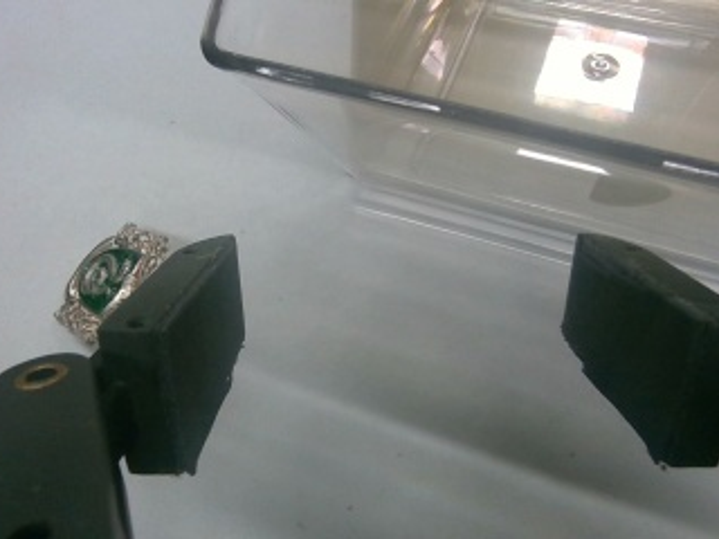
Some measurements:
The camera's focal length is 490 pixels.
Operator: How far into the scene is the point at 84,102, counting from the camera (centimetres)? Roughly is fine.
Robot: 18 centimetres
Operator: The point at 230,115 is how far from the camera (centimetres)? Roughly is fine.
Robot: 17 centimetres
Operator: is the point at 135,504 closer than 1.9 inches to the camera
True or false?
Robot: false
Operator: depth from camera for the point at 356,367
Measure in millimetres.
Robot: 124 millimetres
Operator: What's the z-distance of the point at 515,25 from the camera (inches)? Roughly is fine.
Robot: 7 inches
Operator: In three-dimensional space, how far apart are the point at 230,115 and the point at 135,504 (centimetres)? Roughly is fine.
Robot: 12 centimetres
